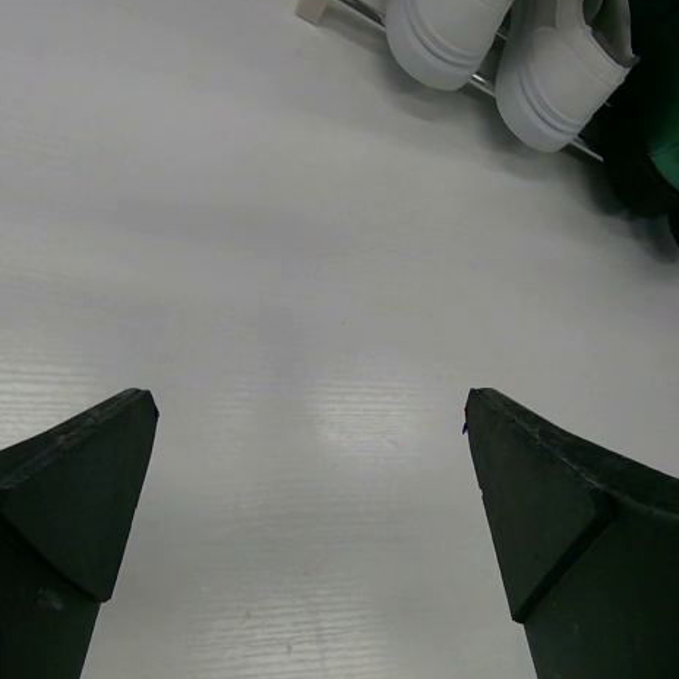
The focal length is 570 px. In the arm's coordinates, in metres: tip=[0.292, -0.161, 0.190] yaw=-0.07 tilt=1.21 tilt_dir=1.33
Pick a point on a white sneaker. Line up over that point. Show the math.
White sneaker: at (442, 21)
Spot straight below the gripper: (185, 454)
Gap right in the image ≈ 0.124 m
Gap up in the image ≈ 0.260 m
Image right, in the arm's axes = (cos(yaw), sin(yaw)) = (cos(-0.07), sin(-0.07)) = (0.998, -0.070)
Image up, in the arm's axes = (-sin(yaw), cos(yaw)) = (0.070, 0.998)
Move = gap right × image right + gap up × image up = 0.124 × (0.998, -0.070) + 0.260 × (0.070, 0.998) = (0.142, 0.251) m
Target = tip + move = (0.292, -0.161) + (0.142, 0.251) = (0.434, 0.090) m
Distance to move = √(0.142² + 0.251²) = 0.288 m
Already lined up (within 0.02 m)? 0.288 ≥ 0.02, so no
